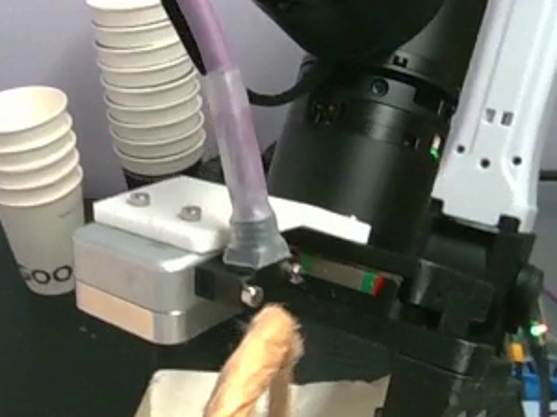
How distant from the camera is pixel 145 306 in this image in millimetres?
187

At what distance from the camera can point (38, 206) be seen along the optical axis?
60.2 cm

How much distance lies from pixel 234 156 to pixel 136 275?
0.040m

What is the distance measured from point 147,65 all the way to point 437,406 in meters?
0.477

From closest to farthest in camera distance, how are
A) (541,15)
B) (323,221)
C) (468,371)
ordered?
1. (468,371)
2. (323,221)
3. (541,15)

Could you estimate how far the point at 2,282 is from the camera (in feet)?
2.240

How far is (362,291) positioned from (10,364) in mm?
460

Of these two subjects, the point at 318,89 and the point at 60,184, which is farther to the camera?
the point at 60,184

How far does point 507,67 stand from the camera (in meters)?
0.463

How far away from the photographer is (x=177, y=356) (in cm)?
28.8

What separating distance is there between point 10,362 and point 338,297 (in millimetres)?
456

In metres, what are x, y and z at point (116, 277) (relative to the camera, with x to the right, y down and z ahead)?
(-0.043, 0.018, 0.191)

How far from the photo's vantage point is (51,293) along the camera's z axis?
66.6 cm

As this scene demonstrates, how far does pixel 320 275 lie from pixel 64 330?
1.503 feet

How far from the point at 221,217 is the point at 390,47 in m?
0.074

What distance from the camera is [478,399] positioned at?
0.219m

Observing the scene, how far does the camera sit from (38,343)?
0.610 meters

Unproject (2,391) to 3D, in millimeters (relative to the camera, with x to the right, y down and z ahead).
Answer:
(-223, 149, 561)

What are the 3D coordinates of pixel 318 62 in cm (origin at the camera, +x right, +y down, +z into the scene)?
(1.2, -4.8, 24.6)

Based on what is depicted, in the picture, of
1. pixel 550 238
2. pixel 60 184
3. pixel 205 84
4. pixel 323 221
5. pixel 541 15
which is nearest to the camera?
pixel 205 84

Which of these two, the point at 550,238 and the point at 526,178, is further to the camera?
the point at 550,238

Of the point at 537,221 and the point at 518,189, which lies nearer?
the point at 518,189

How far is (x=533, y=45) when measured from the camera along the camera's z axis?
458 millimetres
